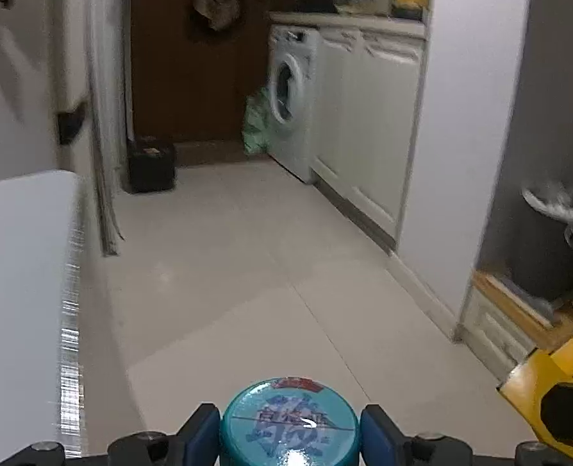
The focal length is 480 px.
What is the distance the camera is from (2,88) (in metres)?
0.802

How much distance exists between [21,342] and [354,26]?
197.6 centimetres

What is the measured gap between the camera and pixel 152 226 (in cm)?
206.0

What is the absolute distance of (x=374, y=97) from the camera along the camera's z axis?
1.834 meters

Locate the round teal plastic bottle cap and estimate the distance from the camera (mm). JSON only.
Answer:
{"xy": [287, 445], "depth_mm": 127}

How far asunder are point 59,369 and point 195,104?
2.996 meters

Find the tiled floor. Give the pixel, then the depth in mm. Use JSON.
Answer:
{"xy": [239, 298], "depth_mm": 1599}

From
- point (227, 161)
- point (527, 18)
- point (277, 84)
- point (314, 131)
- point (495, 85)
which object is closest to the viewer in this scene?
point (527, 18)

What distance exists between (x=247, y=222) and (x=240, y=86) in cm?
130.8

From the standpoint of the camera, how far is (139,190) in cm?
240.0

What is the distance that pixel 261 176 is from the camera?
270.1 centimetres

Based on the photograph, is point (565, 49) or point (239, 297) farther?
point (239, 297)

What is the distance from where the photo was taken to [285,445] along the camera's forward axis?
0.127 metres

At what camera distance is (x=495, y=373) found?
1.275 meters

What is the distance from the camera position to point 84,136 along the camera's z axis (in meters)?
1.189

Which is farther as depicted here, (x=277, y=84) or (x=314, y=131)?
(x=277, y=84)

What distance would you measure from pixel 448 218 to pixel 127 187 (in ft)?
5.557

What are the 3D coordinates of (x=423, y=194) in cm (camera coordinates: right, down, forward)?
(45.7, -13.7, 156.5)

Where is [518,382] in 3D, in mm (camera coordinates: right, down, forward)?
(84, 52, 152)
